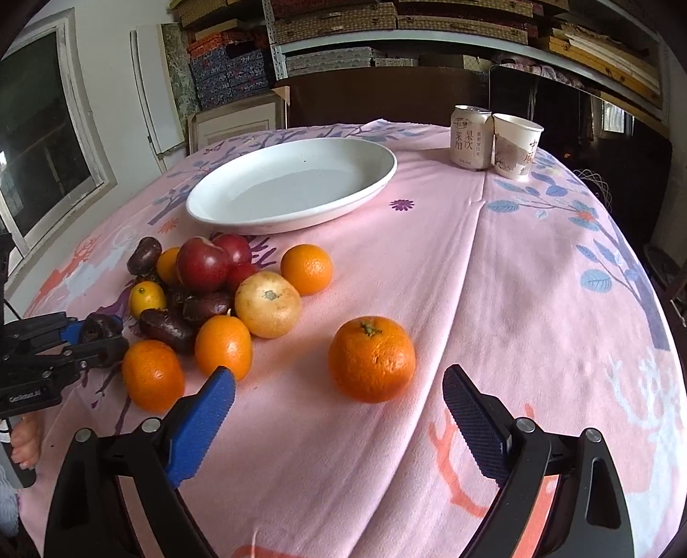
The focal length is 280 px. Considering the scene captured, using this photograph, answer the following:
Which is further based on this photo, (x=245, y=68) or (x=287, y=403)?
(x=245, y=68)

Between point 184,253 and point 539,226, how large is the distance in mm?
315

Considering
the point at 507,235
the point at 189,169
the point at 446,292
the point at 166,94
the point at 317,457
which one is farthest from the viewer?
the point at 166,94

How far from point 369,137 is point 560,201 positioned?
0.35m

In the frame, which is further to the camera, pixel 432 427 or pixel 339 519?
pixel 432 427

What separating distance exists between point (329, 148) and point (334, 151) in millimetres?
13

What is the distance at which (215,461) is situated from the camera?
114mm

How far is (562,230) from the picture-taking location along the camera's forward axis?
0.21 meters

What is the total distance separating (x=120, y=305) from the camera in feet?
0.72

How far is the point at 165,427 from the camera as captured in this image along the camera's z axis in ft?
0.20

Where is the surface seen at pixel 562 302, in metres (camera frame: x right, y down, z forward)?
(0.163, 0.015, 0.157)

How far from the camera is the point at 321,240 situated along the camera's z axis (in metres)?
0.25

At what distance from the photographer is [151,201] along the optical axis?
414 mm

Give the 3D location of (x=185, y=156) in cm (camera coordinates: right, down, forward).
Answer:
(-93.8, -74.3, 133.2)

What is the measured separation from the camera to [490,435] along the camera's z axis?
6.7 cm

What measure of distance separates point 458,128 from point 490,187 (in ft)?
0.34

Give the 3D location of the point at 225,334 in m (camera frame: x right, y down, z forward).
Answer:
(-0.066, 0.031, 0.142)

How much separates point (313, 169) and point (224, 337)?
0.980ft

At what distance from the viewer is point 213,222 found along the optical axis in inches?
9.04

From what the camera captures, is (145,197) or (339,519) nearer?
(339,519)

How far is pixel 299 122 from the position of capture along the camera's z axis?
1.13 metres

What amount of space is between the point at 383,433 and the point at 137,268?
239mm

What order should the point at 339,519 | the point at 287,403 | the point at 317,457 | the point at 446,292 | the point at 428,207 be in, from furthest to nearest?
the point at 428,207, the point at 446,292, the point at 287,403, the point at 317,457, the point at 339,519
